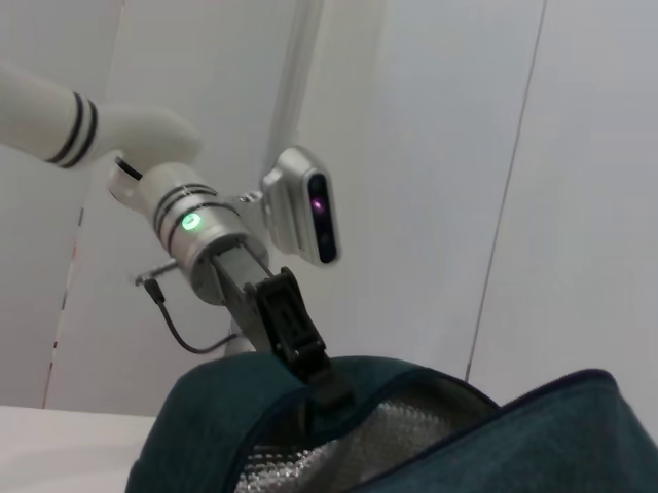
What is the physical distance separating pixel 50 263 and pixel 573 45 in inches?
49.46

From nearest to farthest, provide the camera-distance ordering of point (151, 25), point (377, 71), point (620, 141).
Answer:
point (620, 141) → point (377, 71) → point (151, 25)

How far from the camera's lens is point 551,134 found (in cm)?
67.8

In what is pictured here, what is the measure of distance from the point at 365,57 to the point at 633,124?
583 millimetres

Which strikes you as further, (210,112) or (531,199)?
(210,112)

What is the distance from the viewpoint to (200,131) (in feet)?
4.871

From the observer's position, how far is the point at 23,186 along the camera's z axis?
1.434 metres

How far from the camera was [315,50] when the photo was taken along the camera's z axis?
4.185 ft

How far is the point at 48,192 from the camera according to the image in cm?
145.3

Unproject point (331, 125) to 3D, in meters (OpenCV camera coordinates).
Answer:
(-0.009, -0.229, 1.162)

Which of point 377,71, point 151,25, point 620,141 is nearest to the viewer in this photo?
point 620,141

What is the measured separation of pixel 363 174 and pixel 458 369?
396 millimetres

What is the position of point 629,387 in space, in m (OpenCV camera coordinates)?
(0.261, 0.124, 0.560)

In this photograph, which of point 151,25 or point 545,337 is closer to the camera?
point 545,337

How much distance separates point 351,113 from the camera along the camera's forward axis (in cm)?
109.8

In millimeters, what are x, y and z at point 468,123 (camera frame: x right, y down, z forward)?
(170, -160, 802)

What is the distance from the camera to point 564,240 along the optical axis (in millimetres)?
642

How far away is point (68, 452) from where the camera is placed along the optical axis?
628mm

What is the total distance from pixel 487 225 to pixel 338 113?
488mm

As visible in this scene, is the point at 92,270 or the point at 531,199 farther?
the point at 92,270

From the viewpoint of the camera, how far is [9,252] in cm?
144.9

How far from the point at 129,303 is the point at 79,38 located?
24.69 inches

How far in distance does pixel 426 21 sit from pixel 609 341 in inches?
21.96
